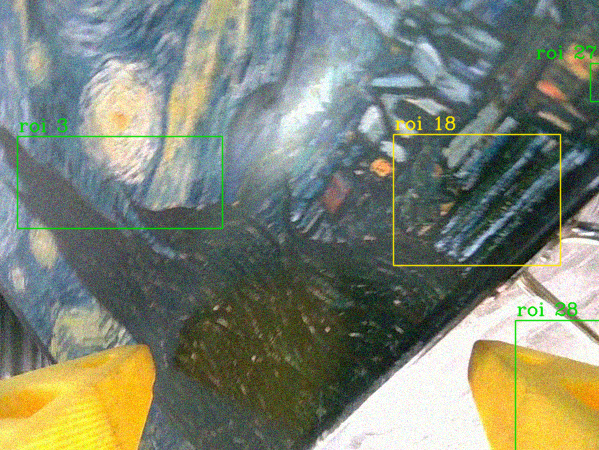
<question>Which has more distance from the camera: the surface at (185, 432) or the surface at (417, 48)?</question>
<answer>surface at (185, 432)</answer>
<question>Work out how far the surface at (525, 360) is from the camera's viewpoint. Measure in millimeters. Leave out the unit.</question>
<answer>75</answer>
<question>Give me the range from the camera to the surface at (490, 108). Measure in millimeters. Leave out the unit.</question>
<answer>65</answer>
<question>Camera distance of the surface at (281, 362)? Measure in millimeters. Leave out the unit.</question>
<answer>87</answer>
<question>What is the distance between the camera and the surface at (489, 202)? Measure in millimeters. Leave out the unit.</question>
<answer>65</answer>
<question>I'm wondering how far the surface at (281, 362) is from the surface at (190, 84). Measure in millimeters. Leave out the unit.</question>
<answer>69</answer>
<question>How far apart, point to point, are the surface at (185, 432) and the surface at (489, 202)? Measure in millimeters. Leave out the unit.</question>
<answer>100</answer>
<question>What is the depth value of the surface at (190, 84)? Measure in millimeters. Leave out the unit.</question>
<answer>87</answer>
